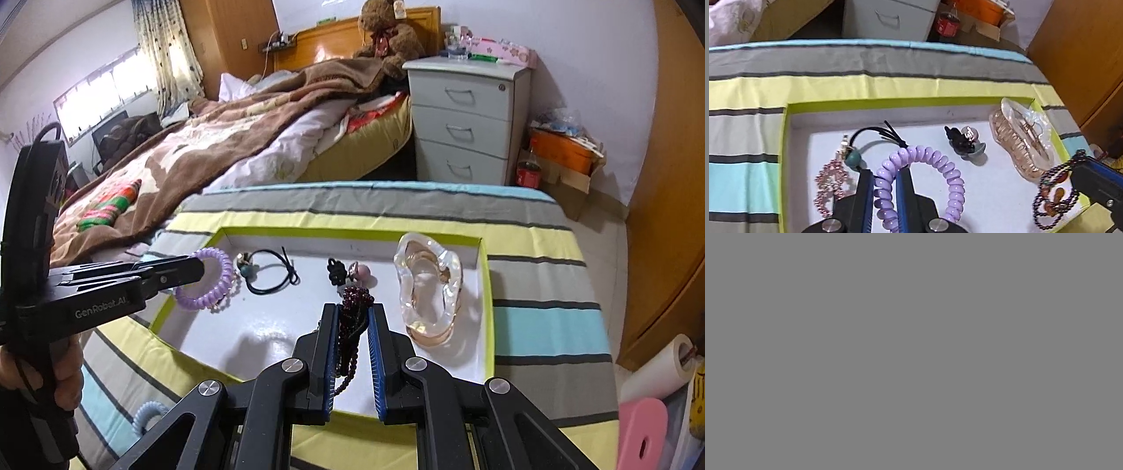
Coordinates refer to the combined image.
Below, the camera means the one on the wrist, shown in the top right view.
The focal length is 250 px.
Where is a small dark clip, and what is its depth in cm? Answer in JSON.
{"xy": [962, 141], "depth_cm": 22.0}
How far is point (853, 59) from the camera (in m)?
0.288
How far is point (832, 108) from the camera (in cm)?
20.7
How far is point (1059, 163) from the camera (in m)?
0.224
